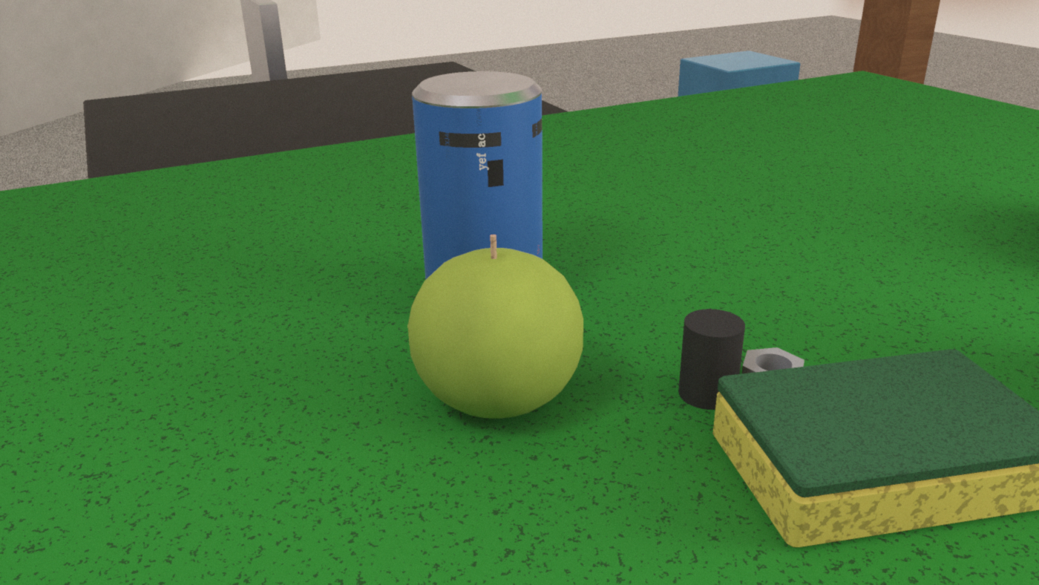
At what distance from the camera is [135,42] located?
3.952 m

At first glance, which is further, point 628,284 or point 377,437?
point 628,284

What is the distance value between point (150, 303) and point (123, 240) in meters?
0.112

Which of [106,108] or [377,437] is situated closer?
[377,437]

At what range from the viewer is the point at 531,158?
16.39 inches

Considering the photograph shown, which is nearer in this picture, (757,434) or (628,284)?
(757,434)

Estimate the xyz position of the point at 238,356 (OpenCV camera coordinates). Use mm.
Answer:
(-142, 32, 417)

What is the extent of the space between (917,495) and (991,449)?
3.2 cm

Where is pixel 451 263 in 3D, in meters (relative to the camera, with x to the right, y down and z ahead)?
(-0.029, -0.012, 0.351)

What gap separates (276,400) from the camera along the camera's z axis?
381 millimetres

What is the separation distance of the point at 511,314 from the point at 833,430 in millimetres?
128

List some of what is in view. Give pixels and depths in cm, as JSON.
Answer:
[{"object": "sponge", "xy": [879, 445], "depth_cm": 29.6}, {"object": "cylinder", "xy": [709, 354], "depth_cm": 35.7}]

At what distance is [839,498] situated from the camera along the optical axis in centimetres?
28.2

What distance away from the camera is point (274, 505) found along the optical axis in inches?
12.44

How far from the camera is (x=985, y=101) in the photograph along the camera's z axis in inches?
34.28

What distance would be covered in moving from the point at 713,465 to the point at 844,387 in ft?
0.199

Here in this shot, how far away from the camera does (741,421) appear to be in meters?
0.318

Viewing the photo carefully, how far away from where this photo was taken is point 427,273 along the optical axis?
0.452m
